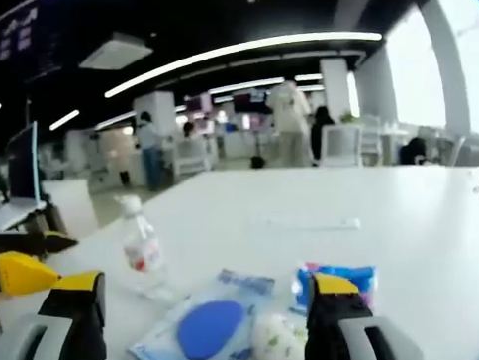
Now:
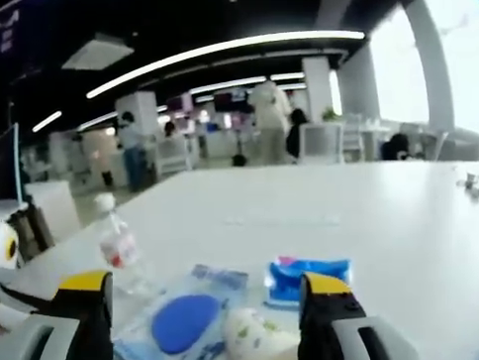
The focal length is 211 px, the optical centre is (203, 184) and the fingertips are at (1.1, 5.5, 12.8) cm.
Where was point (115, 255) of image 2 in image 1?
[139, 259]
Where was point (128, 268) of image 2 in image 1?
[151, 272]
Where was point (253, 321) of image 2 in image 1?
[283, 329]
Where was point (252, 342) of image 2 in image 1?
[283, 351]
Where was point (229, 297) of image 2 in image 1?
[254, 302]
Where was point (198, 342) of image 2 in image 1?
[224, 349]
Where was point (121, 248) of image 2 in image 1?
[146, 252]
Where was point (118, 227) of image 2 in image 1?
[144, 231]
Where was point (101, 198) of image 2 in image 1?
[126, 201]
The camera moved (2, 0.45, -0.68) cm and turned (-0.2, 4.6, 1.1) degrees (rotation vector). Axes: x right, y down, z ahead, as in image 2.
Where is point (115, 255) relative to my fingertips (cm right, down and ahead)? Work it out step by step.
Match in image 1: (139, 259)
Lens distortion: too large to triangulate
Estimated depth ≈ 28.8 cm
Right of the camera ≈ -13.4 cm
Down from the camera ≈ 10.9 cm
Offset = (right, down, depth) - fingertips = (-13.4, 10.9, 28.8) - (1.1, 5.5, 12.8) = (-14.5, 5.4, 16.0) cm
Between the fingers? no
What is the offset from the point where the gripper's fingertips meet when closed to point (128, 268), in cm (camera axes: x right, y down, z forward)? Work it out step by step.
Match in image 1: (151, 272)
Lens distortion: too large to triangulate
Estimated depth ≈ 30.0 cm
Right of the camera ≈ -11.9 cm
Down from the camera ≈ 13.4 cm
Offset = (right, down, depth) - fingertips = (-11.9, 13.4, 30.0) - (1.1, 5.5, 12.8) = (-13.0, 7.9, 17.2) cm
Between the fingers? no
